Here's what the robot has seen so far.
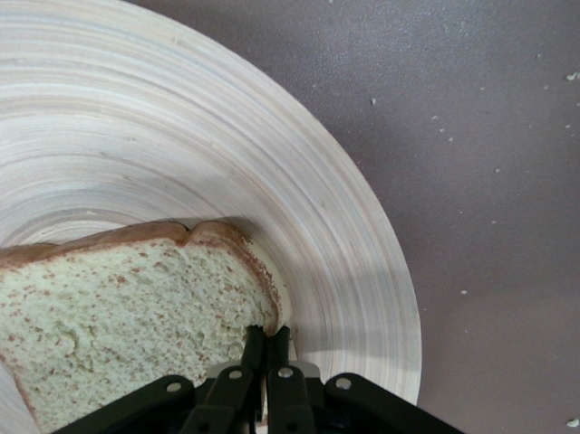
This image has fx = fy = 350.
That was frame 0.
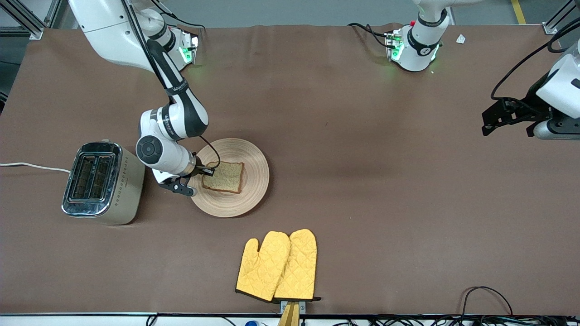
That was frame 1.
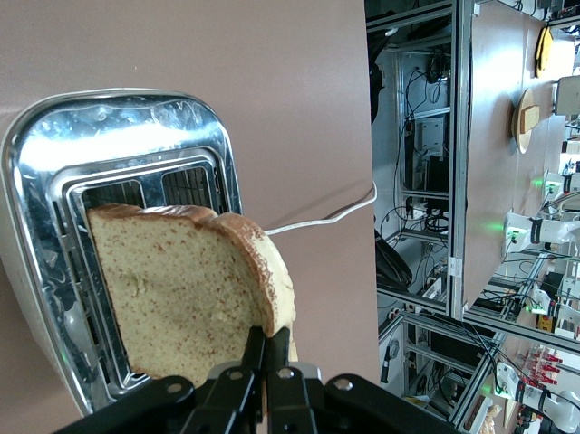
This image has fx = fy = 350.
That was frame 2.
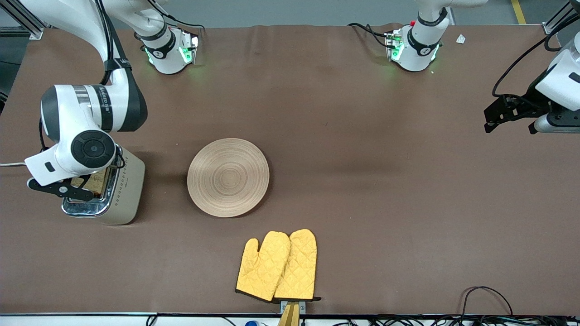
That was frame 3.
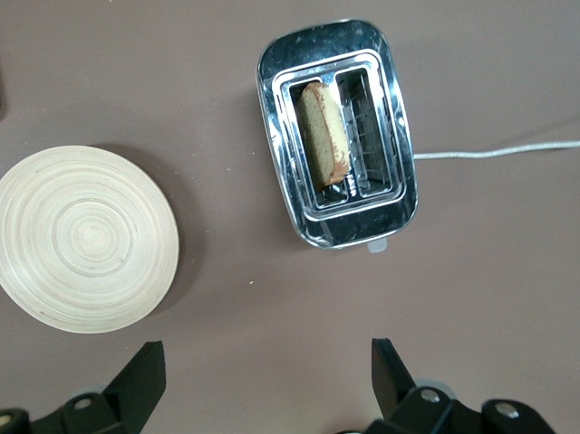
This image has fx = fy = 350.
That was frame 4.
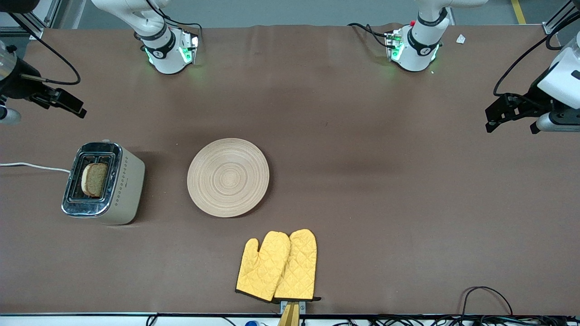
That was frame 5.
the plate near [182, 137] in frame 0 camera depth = 13.9 centimetres
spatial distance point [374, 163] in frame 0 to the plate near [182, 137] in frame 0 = 8.8 centimetres
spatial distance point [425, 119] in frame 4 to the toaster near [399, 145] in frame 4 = 21.3 centimetres
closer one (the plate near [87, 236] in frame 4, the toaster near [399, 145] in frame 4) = the toaster
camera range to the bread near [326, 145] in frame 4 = 37.2 centimetres
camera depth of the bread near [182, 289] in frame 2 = 18.5 centimetres
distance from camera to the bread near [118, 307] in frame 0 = 15.3 centimetres
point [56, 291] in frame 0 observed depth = 15.4 centimetres
